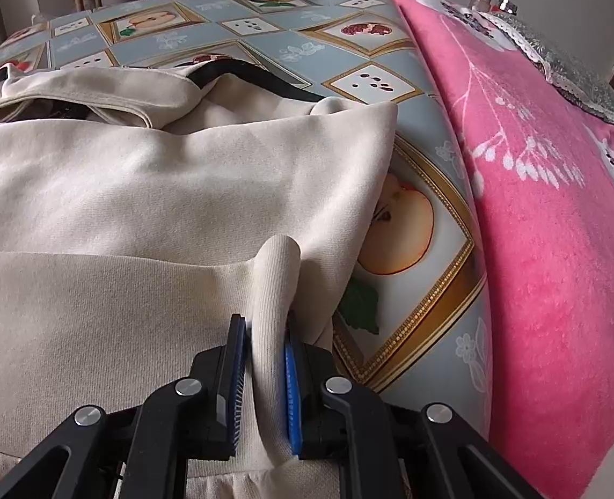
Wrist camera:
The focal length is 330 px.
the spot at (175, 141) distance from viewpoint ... 179 mm
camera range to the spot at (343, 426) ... 71 mm
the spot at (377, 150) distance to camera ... 172 mm
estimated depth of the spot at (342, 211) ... 155 mm
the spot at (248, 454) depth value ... 98 mm
